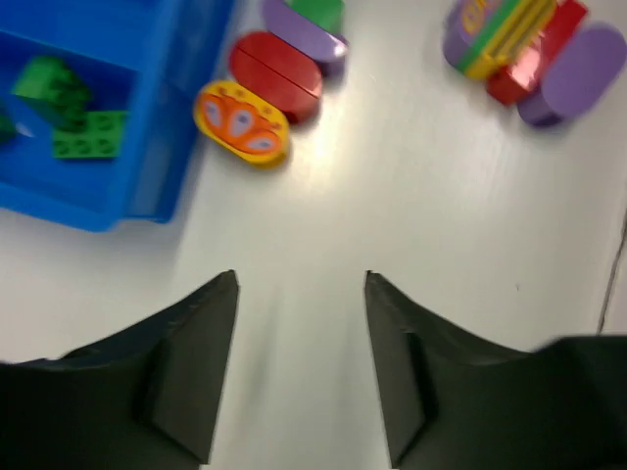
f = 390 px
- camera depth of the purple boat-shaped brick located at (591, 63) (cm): 24
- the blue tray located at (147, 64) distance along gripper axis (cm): 11
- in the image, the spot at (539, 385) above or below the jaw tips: below
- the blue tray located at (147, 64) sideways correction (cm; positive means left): 8
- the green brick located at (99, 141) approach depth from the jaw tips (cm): 14
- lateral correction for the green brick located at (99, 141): left
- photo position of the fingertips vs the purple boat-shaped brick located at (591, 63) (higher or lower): lower
